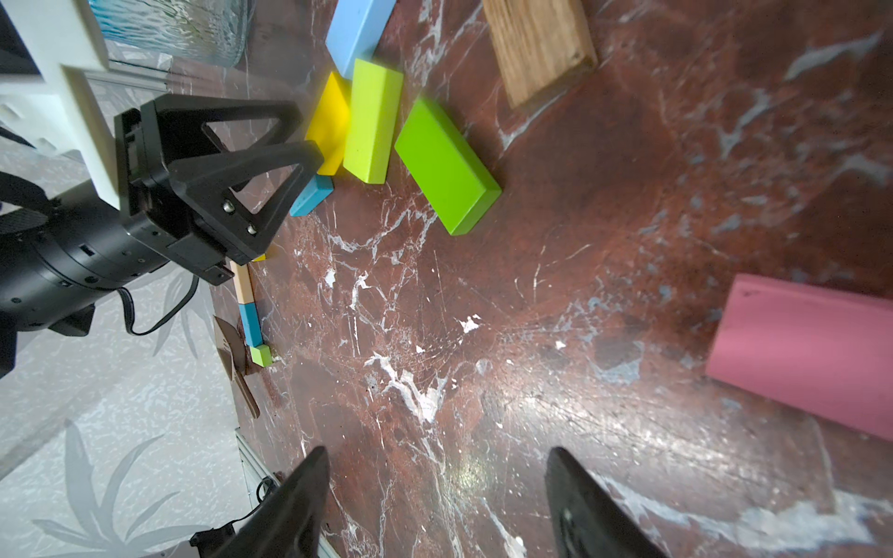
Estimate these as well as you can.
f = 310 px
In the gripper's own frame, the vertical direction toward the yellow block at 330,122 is up.
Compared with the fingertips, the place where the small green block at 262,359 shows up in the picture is higher.
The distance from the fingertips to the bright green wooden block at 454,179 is 0.111 meters.
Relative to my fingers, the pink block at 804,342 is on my right.
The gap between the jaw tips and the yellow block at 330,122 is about 0.206 meters.
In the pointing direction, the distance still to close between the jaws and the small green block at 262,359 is 0.284 meters.
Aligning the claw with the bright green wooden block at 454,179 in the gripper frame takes 0.007 meters to the right and 0.061 meters up.
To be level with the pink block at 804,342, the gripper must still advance 0.005 meters.
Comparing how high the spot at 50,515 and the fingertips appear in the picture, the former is lower.
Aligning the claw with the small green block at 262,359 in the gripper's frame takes 0.248 meters to the left and 0.202 meters down.
